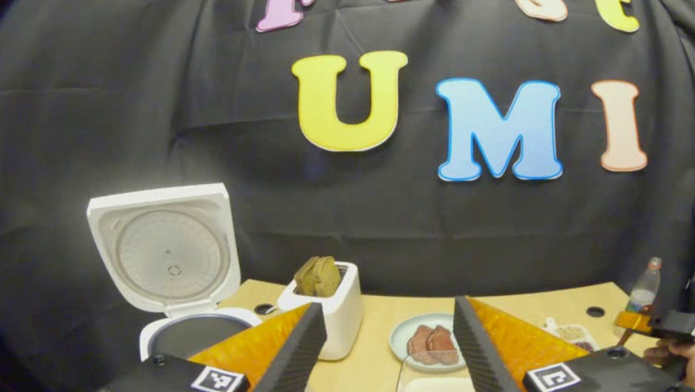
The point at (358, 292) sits 68.1 cm from the camera.
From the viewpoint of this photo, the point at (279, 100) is 86.3 cm away.
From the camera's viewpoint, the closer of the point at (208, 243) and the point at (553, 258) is the point at (208, 243).
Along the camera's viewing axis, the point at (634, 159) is 51.5 cm out.
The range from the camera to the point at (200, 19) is 91.3 cm.
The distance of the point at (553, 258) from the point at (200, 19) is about 165.6 cm.
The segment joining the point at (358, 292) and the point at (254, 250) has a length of 45.6 cm.
